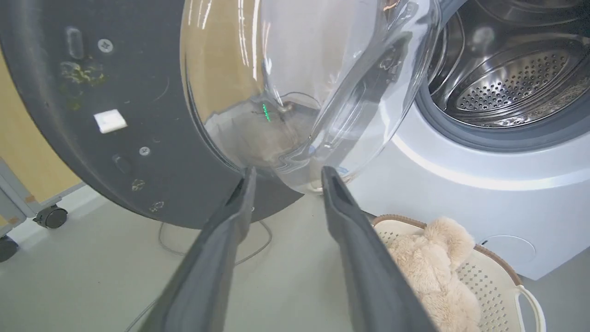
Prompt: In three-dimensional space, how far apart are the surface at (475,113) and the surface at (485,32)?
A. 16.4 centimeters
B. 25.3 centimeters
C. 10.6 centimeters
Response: B.

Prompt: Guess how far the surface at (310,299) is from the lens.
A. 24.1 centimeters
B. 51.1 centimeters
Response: B.

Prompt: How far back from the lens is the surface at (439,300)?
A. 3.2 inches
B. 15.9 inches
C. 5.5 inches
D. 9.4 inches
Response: B.

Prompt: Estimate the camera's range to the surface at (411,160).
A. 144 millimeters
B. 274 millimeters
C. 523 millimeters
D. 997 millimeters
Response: C.

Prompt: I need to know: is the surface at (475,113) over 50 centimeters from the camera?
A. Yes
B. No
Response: A.

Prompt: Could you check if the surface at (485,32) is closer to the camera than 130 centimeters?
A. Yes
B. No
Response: A.

